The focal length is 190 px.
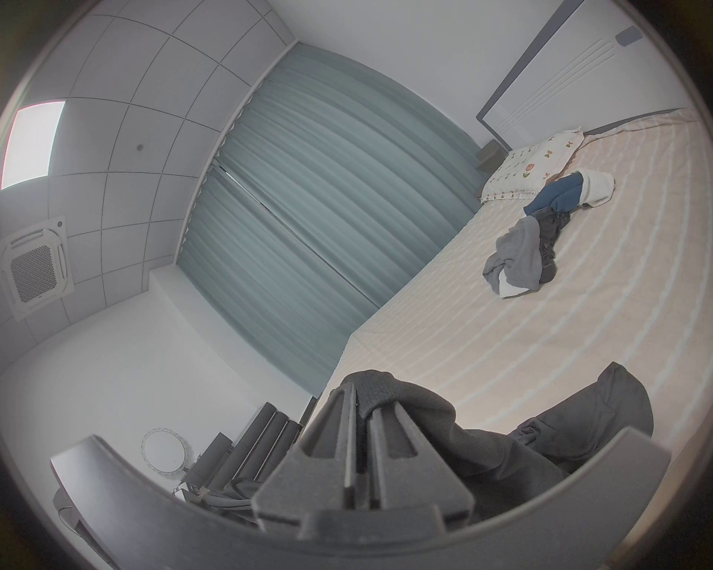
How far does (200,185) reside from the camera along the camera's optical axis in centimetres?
178.7

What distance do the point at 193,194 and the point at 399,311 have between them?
8.878 ft

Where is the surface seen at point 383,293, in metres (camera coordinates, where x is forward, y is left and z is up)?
(1.779, -0.255, -0.080)

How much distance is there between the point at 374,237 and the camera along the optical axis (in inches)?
64.86

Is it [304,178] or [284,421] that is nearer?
[304,178]

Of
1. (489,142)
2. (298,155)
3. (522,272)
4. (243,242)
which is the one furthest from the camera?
(243,242)

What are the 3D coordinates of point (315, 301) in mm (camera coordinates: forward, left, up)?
(1952, 409, -176)

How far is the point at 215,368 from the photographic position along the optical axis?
6.617 ft

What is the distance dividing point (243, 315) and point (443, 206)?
2531 mm

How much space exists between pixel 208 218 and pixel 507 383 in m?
2.844

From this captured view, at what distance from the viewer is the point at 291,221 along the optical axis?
1.744m

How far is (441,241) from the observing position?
1.538m

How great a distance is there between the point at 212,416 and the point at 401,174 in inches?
126.29

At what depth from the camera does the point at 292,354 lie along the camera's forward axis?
226.6cm

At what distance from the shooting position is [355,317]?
1.909 meters

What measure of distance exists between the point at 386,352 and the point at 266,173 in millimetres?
1923

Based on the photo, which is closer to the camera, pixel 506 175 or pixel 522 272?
pixel 522 272

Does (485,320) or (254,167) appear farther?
(254,167)

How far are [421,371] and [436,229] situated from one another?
130.9 cm

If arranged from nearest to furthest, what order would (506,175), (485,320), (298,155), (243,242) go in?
(485,320) → (506,175) → (298,155) → (243,242)

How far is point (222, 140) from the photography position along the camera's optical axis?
1590 mm

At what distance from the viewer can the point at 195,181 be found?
1.721m

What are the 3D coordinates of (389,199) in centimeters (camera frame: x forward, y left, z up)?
(153.0, -28.4, 71.5)
